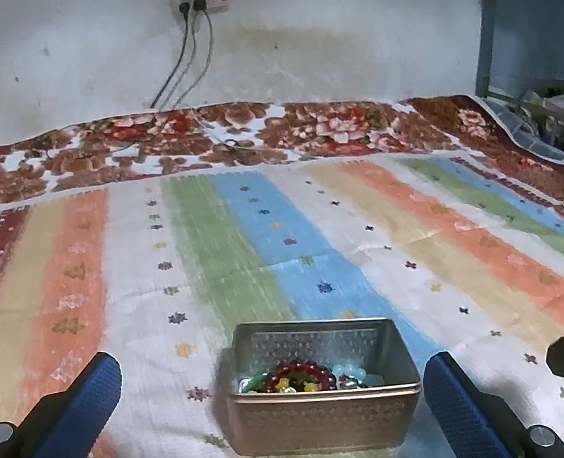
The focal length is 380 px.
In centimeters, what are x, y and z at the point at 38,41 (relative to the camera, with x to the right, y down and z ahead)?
(-77.9, -62.9, 91.6)

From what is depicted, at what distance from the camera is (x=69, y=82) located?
40.03 inches

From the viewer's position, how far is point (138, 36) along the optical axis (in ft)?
3.38

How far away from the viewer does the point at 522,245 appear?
0.58m

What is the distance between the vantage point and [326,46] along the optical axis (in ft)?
4.02

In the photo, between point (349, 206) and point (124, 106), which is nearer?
point (349, 206)

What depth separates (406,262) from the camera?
1.753ft

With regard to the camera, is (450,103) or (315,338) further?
(450,103)

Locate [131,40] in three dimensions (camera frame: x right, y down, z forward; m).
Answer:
(-0.476, -0.615, 1.026)

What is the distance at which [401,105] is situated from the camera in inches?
49.80

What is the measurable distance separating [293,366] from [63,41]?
119.9 cm

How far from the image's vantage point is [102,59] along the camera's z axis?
1.02m

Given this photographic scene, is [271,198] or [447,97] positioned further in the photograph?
[447,97]

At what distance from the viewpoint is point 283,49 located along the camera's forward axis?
118.9cm

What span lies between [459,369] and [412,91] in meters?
1.51

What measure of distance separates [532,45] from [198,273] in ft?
6.10

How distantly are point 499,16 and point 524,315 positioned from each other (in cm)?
153.0

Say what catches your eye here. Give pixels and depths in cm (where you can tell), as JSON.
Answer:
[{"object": "tin", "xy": [322, 387]}, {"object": "striped bed cover", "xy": [386, 241], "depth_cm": 59.0}]
